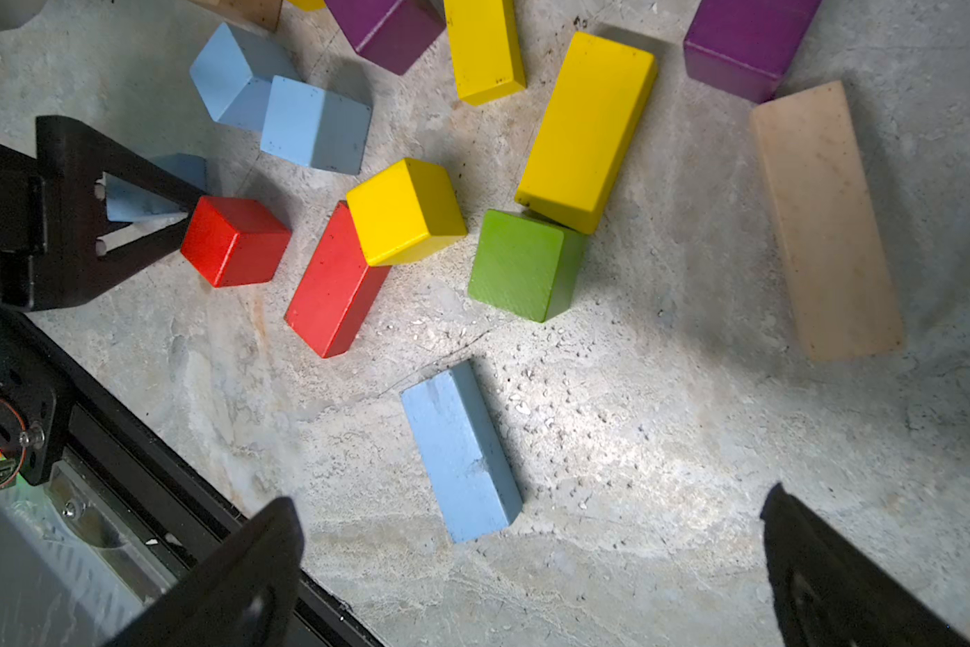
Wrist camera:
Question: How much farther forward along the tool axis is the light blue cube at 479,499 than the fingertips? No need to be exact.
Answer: 6 centimetres

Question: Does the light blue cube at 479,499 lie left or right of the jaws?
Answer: left

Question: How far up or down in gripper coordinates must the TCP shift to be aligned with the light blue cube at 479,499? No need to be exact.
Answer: down by 7 centimetres

